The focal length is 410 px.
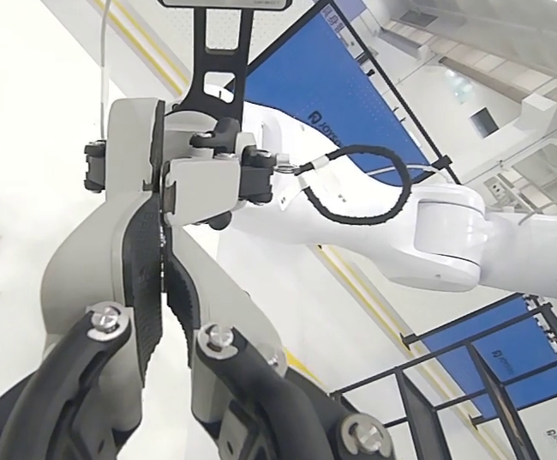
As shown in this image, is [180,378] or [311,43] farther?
[311,43]

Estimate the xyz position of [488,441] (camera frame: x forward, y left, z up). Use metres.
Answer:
(6.256, -2.878, -2.919)

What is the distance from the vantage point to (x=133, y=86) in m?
2.493

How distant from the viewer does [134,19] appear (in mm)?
2926

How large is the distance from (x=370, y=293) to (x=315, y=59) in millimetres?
2665

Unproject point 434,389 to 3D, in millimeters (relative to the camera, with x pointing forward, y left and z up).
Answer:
(5058, -1735, -1793)

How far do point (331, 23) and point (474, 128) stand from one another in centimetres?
434.3

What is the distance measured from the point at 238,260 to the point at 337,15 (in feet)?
6.091

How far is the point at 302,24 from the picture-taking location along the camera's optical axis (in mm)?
3005

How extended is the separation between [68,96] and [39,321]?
353 millimetres

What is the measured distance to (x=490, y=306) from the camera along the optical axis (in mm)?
4434

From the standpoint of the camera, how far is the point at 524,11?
6.969m

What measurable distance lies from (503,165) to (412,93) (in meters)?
1.693

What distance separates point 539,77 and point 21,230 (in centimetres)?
789.1

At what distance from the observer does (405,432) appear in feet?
10.987

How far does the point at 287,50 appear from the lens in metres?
3.110

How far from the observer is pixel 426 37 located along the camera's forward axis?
7558mm

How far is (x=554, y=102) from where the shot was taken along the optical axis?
628.2 centimetres

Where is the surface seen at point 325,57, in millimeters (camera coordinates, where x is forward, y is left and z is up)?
(3153, -333, 1251)
